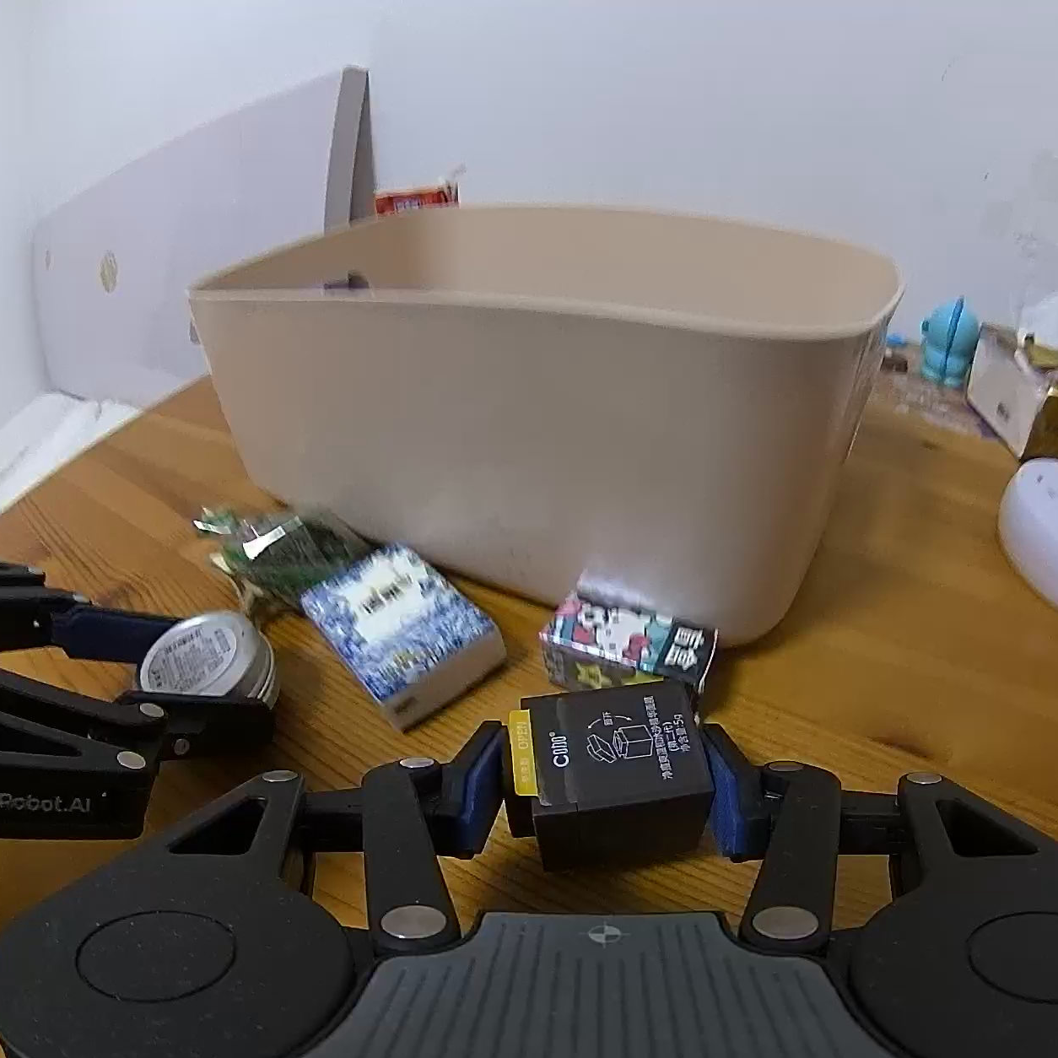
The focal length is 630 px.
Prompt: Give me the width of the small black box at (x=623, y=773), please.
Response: approx. 1.3 inches

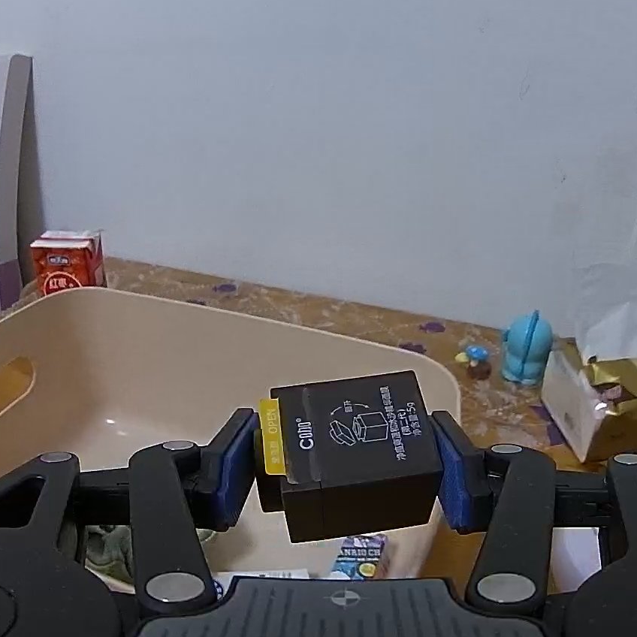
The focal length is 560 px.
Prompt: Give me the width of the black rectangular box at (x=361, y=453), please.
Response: approx. 1.3 inches

